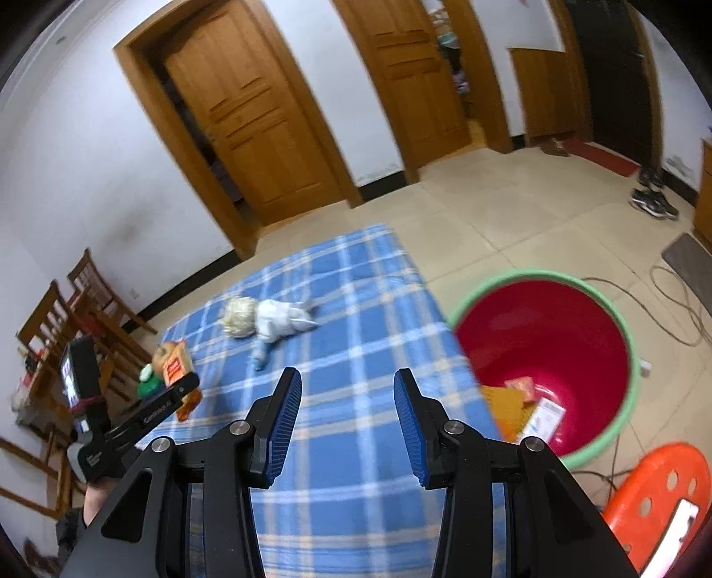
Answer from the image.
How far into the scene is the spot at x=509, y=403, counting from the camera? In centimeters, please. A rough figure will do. 38 centimeters.
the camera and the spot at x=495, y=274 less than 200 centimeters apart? yes
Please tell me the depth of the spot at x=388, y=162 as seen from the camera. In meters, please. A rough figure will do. Its depth is about 1.68 meters.
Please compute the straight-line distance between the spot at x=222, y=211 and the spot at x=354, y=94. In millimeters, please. It's about 1186 millimeters.
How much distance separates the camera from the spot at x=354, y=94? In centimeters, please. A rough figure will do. That's 132 centimeters.
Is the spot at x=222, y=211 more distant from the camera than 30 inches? yes
